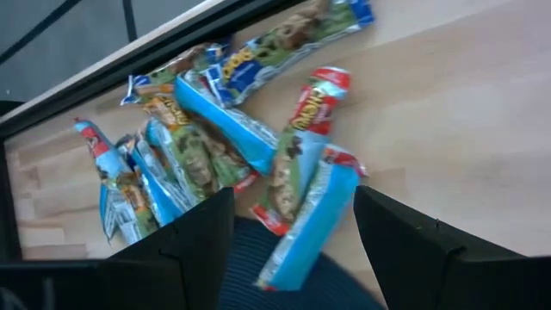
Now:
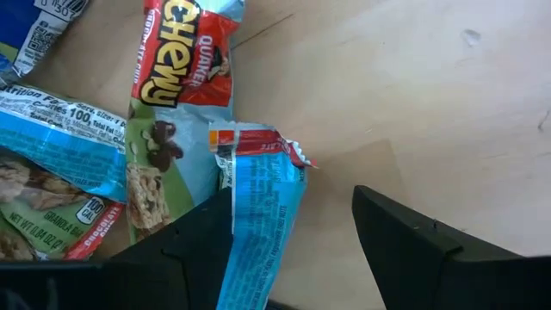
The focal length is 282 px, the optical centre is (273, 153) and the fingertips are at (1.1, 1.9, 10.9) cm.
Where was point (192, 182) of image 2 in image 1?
[303, 167]
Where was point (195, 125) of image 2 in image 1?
[311, 141]
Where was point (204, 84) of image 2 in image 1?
[319, 124]
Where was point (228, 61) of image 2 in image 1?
[333, 115]
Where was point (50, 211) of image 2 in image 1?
[230, 166]
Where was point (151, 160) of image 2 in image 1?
[288, 152]
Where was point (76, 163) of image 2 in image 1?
[250, 147]
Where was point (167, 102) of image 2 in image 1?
[301, 128]
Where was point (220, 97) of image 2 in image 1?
[324, 131]
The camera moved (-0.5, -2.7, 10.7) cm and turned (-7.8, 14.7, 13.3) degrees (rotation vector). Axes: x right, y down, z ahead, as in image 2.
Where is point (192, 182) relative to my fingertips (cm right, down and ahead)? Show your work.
Match in image 1: (303, 167)
Lens distortion: small
With the camera's turn undone = (303, 167) rotated by (7.8, -14.7, -13.3) degrees = (229, 130)
Shift in y = 130 − 182 = -52 px
Pixels from centre = 130 − 153 = -23 px
Depth = (focal length × move down − pixels from centre × move ahead) / shift = (282 × (-2.7) − (-23) × 10.7) / (-52) = (-761.4 − (-246.1)) / (-52) = -515.3 / (-52) = 9.9 cm
Right of the camera = (x − centre x) × depth / focal length = (192 − 273) × 9.9 / 282 = -2.8 cm
Down from the camera = (y − centre y) × depth / focal length = (182 − 153) × 9.9 / 282 = 1.0 cm
Offset = (right, down, depth) − fingertips = (-2.8, 1.0, 9.9) − (1.1, 1.9, 10.9) = (-3.9, -0.9, -1.0) cm
Would closing now pinch that exact spot? maybe
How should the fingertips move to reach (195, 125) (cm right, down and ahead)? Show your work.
Match in image 1: (311, 141)
Lens distortion: small
With the camera's turn undone = (311, 141) rotated by (7.8, -14.7, -13.3) degrees = (230, 102)
Shift in x = 230 − 195 = 35 px
Pixels from centre = 230 − 273 = -43 px
Depth = (focal length × move right − pixels from centre × move ahead) / shift = (282 × (-0.5) − (-43) × 10.7) / 35 = (-141 − (-460.1)) / 35 = 319.1 / 35 = 9.1 cm
Right of the camera = (x − centre x) × depth / focal length = (195 − 273) × 9.1 / 282 = -2.5 cm
Down from the camera = (y − centre y) × depth / focal length = (125 − 153) × 9.1 / 282 = -0.9 cm
Offset = (right, down, depth) − fingertips = (-2.5, -0.9, 9.1) − (1.1, 1.9, 10.9) = (-3.6, -2.8, -1.8) cm
Would closing now pinch that exact spot? no
